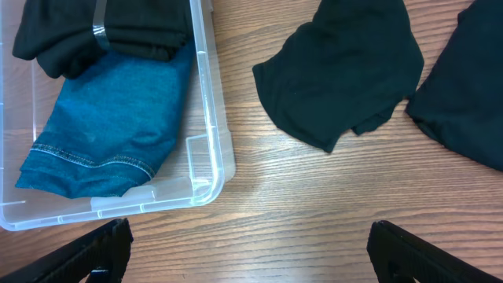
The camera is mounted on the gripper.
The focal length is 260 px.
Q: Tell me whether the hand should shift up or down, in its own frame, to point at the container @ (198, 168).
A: Down.
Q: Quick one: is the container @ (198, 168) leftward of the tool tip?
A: Yes.
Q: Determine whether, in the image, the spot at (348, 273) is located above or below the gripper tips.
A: Below.
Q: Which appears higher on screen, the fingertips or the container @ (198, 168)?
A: The container @ (198, 168).
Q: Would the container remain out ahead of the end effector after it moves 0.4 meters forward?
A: No.
